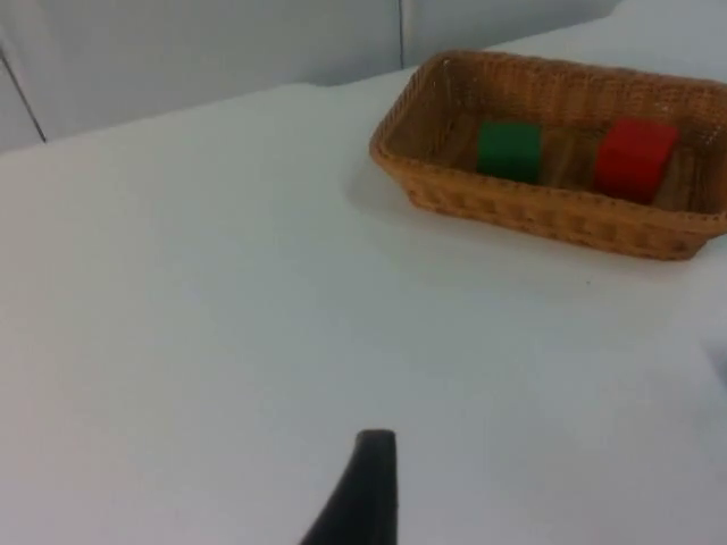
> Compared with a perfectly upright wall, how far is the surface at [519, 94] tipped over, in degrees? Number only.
18
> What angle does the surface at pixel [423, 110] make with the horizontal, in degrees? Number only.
71
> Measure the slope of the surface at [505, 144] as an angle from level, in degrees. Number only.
0
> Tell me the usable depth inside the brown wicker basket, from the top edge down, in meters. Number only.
0.05
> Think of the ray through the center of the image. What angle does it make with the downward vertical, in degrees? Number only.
44
